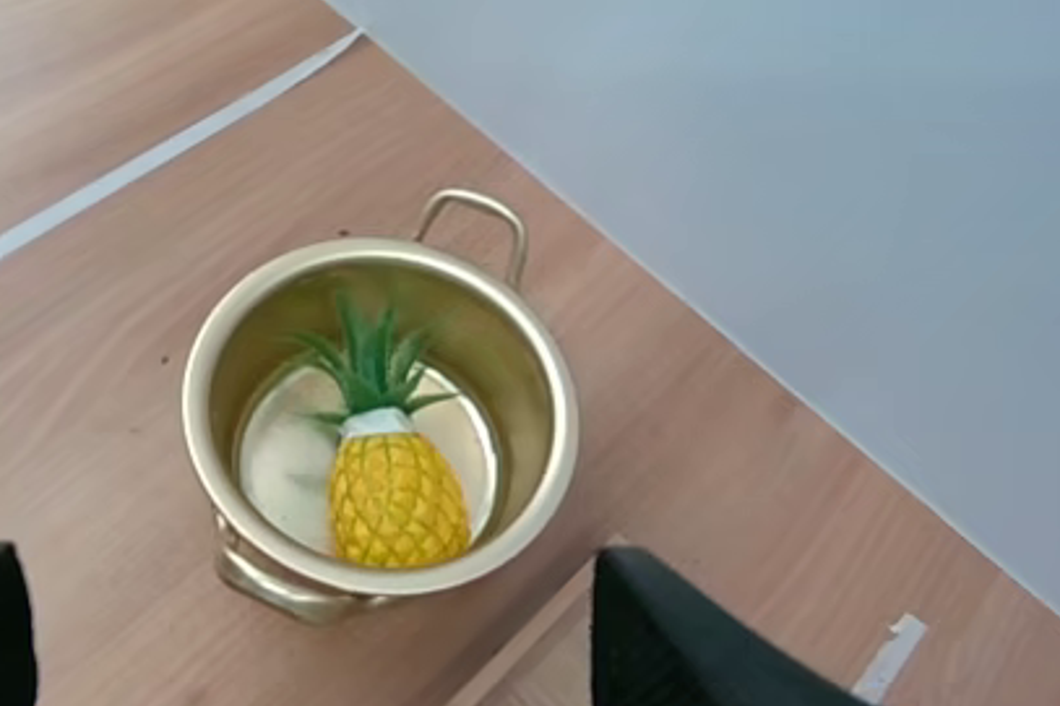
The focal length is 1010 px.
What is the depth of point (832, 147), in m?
0.438
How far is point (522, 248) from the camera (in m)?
0.465
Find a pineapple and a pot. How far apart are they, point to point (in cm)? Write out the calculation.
Pineapple: at (394, 491), depth ≈ 41.5 cm
Pot: at (259, 451), depth ≈ 46.8 cm
Gap across the image ≈ 6.5 cm
Depth gap = 46.8 - 41.5 = 5.3 cm
Straight-line distance = sqrt(gap across the image^2 + depth gap^2) = sqrt(6.5^2 + 5.3^2) = 8.4 cm
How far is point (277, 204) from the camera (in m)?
0.557
